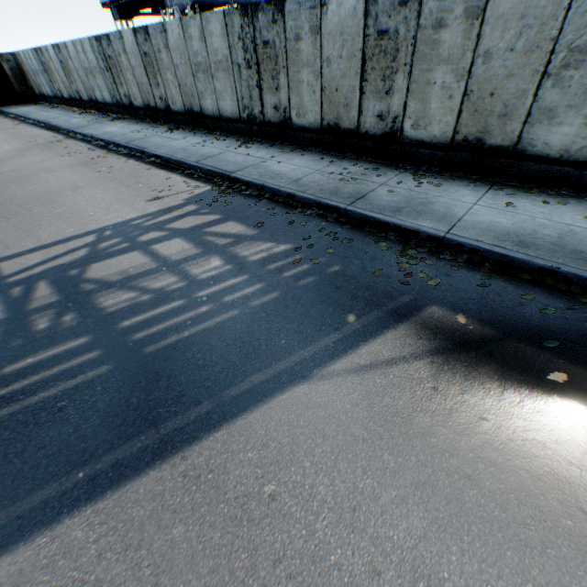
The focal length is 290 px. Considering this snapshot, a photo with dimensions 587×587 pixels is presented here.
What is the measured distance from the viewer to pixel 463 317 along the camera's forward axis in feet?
12.0

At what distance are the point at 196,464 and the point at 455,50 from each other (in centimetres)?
812

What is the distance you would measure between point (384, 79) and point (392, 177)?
2285 millimetres

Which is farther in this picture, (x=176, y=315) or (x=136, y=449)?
(x=176, y=315)

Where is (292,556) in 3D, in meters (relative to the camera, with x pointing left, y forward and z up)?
(0.01, 2.06, -1.84)

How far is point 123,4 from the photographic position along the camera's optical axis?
25031mm

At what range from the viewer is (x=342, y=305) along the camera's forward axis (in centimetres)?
396

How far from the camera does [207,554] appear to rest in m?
2.09

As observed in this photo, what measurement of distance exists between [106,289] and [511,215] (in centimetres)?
690

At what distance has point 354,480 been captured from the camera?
7.84 ft

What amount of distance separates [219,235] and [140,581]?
15.8 ft

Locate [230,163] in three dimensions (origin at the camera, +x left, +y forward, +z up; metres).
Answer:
(1.82, 8.52, 3.77)

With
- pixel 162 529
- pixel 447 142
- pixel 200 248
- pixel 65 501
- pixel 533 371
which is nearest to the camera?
pixel 162 529

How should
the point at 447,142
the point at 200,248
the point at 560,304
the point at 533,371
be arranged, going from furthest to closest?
the point at 447,142
the point at 200,248
the point at 560,304
the point at 533,371

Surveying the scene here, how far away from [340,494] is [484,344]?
7.55 ft

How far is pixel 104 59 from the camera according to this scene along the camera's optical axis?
14773mm

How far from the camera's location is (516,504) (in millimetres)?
2199

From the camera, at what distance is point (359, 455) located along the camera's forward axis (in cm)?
253

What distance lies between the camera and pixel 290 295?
4188mm

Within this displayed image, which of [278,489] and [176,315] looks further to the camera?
[176,315]

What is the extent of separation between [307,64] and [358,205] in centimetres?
496

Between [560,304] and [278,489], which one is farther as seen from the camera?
[560,304]

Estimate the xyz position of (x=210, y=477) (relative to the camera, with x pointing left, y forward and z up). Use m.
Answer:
(0.70, 2.47, -1.55)
